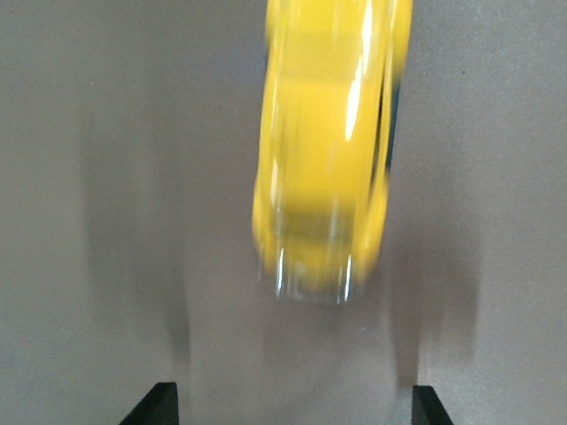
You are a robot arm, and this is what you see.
- Depth reading at the yellow beetle car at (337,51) in centimeters?
- The distance from the camera to the yellow beetle car is 10.1cm.
- Alignment to the yellow beetle car, two components please: lateral and vertical. Report lengths in centimeters.
- The lateral and vertical move bringing the gripper in line with the yellow beetle car is 1.3cm right and 11.6cm up.
